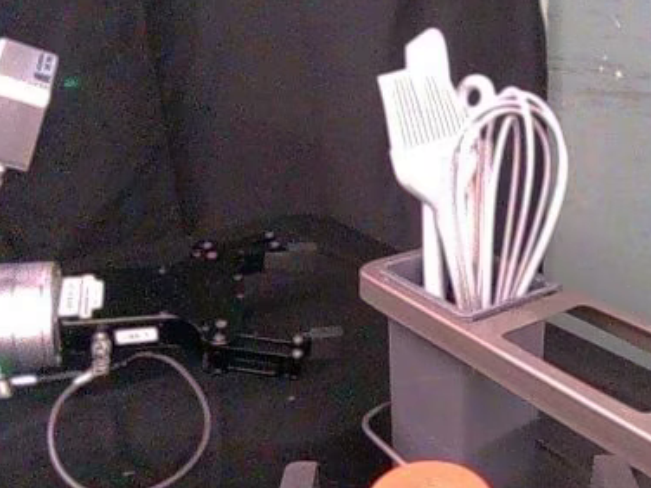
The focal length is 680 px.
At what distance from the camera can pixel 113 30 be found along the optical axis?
2.263 feet

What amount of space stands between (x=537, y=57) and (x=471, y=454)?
2.279ft

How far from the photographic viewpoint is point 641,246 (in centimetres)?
81.6

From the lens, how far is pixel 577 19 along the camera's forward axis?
0.81 meters

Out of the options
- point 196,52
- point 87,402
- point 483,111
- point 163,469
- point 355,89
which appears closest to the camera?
point 483,111

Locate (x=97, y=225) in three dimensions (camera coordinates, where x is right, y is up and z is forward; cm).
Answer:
(-23.6, 1.9, 74.7)

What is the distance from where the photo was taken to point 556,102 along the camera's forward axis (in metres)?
0.88

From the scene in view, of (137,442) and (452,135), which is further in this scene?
(137,442)

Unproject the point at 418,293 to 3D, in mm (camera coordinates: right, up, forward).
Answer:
(37, -19, 267)

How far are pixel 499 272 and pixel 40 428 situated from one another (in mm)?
342

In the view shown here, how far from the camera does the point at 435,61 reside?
11.28 inches

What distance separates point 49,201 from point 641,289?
69.6 centimetres

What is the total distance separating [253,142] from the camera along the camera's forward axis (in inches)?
30.86

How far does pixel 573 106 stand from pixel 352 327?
477 millimetres

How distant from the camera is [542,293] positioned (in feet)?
0.86

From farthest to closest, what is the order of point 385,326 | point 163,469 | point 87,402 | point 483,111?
point 385,326 > point 87,402 > point 163,469 > point 483,111

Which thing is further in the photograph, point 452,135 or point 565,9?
point 565,9

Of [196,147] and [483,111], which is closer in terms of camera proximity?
[483,111]

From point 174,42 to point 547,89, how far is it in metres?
0.48

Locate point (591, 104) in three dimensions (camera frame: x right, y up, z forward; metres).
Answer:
(0.336, 0.177, 0.828)

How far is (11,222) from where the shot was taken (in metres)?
0.71

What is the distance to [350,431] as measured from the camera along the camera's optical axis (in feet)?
1.46

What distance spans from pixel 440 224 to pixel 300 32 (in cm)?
54.3
